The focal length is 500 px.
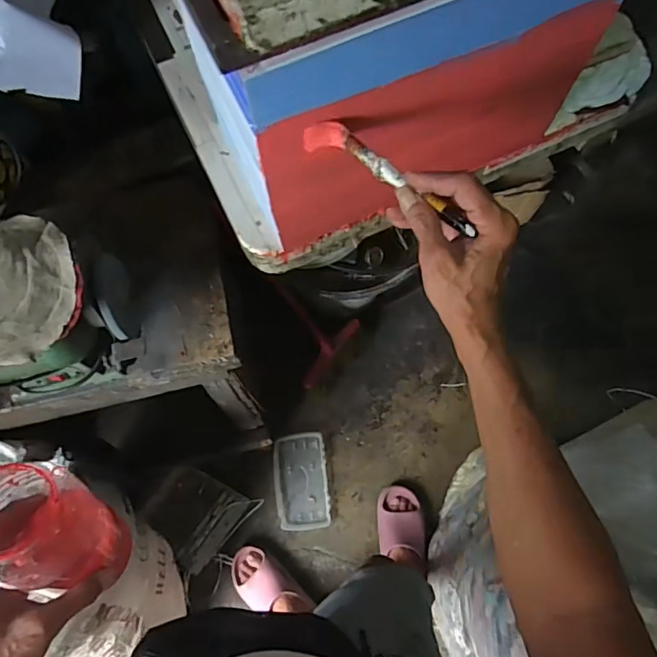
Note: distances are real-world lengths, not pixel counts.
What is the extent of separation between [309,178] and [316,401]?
0.967 meters

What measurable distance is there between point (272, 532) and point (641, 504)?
0.898 m

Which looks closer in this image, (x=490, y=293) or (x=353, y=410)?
(x=490, y=293)

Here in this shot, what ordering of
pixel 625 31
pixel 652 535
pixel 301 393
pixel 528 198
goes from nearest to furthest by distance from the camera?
pixel 625 31 < pixel 652 535 < pixel 528 198 < pixel 301 393

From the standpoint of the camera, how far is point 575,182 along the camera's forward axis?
4.845 ft

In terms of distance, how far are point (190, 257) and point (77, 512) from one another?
1.916 ft

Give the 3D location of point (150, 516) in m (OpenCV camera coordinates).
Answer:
(-0.461, 0.489, 1.308)

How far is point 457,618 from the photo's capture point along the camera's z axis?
1025 millimetres

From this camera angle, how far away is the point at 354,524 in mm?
1340

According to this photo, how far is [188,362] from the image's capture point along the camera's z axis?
0.761 meters

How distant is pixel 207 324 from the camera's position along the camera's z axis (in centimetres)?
77.2

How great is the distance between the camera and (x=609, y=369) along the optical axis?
1451 millimetres

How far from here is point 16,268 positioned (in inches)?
22.41

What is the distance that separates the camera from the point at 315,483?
4.489 ft

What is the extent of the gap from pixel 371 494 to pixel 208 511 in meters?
0.441

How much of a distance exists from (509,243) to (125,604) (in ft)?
3.232

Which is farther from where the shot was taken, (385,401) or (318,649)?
(385,401)

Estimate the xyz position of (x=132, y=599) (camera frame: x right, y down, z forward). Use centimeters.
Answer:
(-38.4, 53.1, 98.5)

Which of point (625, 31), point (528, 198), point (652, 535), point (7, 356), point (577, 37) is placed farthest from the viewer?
point (528, 198)

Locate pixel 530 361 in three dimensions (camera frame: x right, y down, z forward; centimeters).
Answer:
(59.5, 9.8, 146.1)

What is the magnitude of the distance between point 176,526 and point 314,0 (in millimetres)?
1310

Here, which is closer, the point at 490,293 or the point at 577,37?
the point at 490,293

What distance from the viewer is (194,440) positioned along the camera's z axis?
1361 mm
